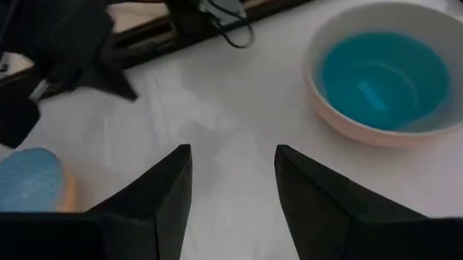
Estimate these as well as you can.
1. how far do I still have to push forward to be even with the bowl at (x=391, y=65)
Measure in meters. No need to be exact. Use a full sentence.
The forward offset of the bowl at (x=391, y=65) from the gripper's fingertips along the approach axis is 0.23 m.
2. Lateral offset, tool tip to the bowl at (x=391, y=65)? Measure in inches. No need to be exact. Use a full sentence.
The side-to-side move that centers the gripper on the bowl at (x=391, y=65) is 8 in right.
